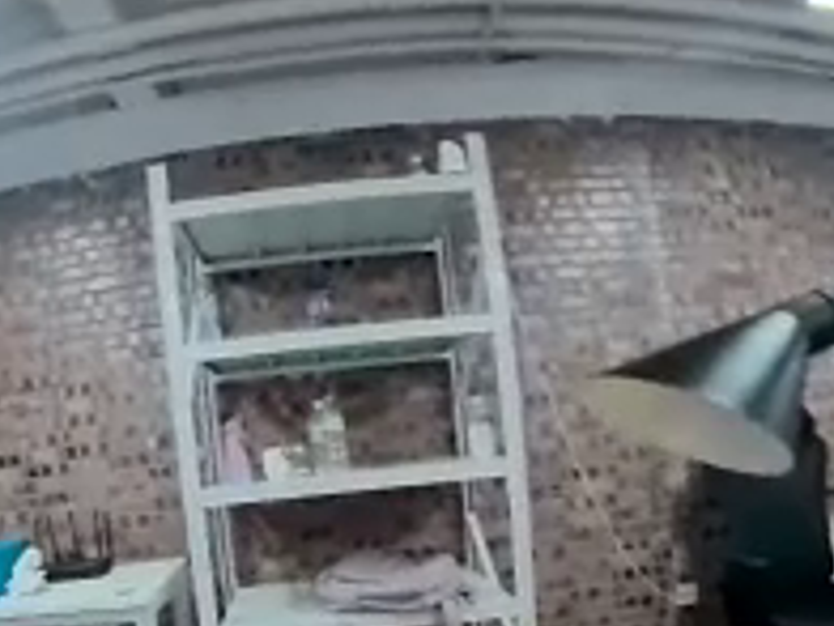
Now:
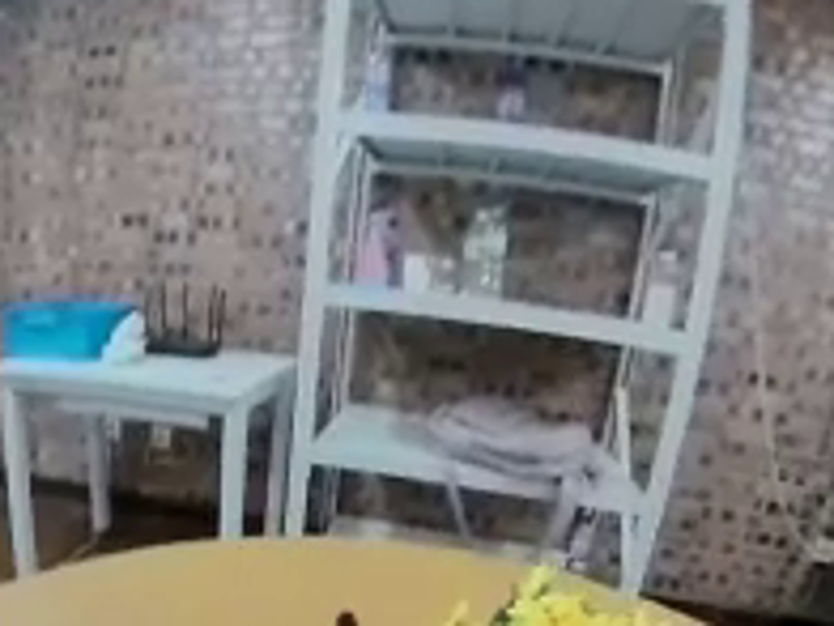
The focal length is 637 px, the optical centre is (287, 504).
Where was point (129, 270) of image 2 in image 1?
[10, 507]
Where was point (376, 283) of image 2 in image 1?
[242, 480]
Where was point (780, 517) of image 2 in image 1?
[638, 580]
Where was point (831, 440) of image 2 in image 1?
[659, 501]
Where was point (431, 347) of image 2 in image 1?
[300, 522]
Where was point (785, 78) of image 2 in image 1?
[534, 224]
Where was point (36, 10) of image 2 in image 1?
out of view
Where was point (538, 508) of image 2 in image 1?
out of view
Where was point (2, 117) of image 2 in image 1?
out of view
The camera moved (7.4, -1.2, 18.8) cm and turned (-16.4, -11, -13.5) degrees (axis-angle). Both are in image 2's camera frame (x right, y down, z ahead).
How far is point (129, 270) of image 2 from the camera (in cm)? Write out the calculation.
In image 1: (10, 507)
Lens distortion: too large to triangulate
Estimated depth ≈ 246.1 cm
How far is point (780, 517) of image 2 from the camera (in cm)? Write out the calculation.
In image 1: (638, 580)
Lens distortion: too large to triangulate
Estimated depth ≈ 197.1 cm
